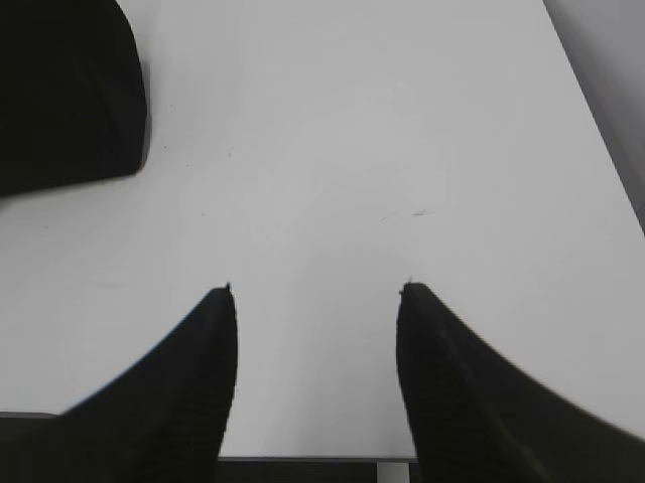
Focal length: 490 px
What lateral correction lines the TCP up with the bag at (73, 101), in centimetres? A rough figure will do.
left by 16
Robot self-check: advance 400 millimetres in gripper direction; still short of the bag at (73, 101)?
No.
